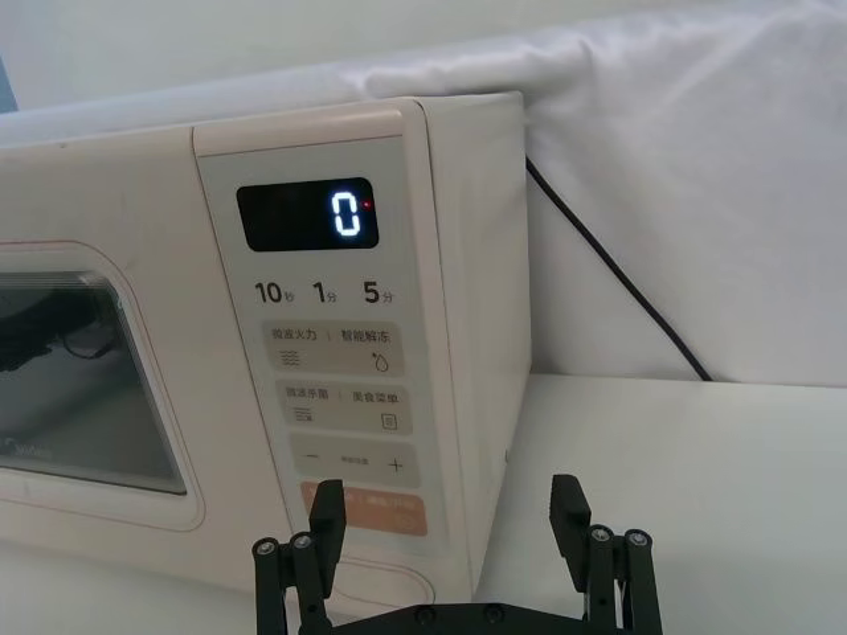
How wide is the display at [307, 216] from the gripper's point of view? Somewhere near 24 millimeters.
i need the depth for the display at [307, 216] 182 millimeters, roughly.
